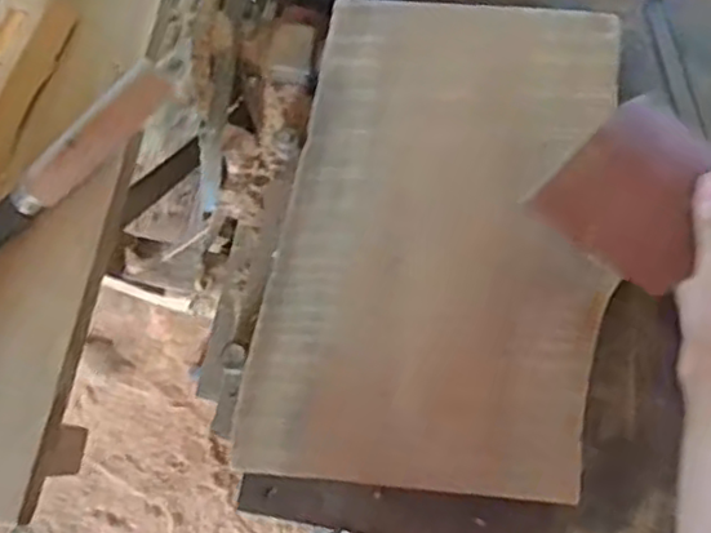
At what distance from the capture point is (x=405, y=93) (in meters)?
0.575

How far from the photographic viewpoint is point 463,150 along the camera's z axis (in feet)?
1.838

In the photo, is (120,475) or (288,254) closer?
(288,254)

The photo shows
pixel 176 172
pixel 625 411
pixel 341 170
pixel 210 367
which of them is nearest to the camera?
pixel 625 411

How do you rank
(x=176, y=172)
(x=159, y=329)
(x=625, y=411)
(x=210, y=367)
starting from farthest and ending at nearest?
(x=159, y=329) > (x=176, y=172) > (x=210, y=367) > (x=625, y=411)

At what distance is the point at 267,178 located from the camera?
28.42 inches

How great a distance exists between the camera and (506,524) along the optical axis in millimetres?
532

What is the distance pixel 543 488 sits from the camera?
1.655ft

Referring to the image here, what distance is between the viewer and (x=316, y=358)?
0.550 meters

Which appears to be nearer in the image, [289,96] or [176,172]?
[289,96]

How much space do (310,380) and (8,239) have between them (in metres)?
0.244

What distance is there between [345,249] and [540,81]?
190mm

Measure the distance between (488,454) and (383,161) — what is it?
0.731 feet

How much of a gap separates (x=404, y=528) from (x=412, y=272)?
0.598 feet

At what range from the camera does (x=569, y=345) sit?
525mm

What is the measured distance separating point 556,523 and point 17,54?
0.512 m

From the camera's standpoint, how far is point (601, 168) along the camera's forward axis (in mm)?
429

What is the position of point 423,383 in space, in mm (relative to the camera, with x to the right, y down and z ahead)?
(48, 82, 537)

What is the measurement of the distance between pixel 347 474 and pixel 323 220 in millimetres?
183

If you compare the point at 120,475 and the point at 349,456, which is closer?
the point at 349,456

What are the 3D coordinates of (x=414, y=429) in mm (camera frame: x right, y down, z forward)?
(41, 111, 528)

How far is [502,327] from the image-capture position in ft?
1.766

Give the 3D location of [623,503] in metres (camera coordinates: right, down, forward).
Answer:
(0.186, 0.165, 0.521)
